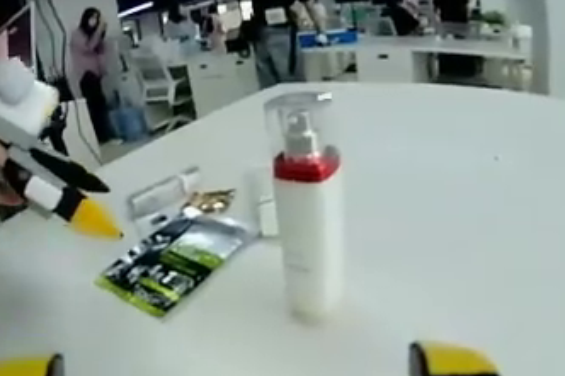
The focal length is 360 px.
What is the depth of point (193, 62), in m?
3.025
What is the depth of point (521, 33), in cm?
311.9
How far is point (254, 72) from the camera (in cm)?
272.0
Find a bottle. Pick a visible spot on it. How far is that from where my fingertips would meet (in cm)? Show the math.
Where the fingertips would meet: pixel (264, 340), depth: about 12.8 cm
Bottle: pixel (308, 181), depth: about 21.0 cm
Forward = object depth - fingertip depth = 21.0 - 12.8 = 8.2 cm
Right of the fingertips: about 3.3 cm
Down from the fingertips: about -6.4 cm
Straight-line distance = sqrt(forward^2 + right^2 + down^2) = sqrt(8.2^2 + 3.3^2 + (-6.4)^2) = 10.9 cm
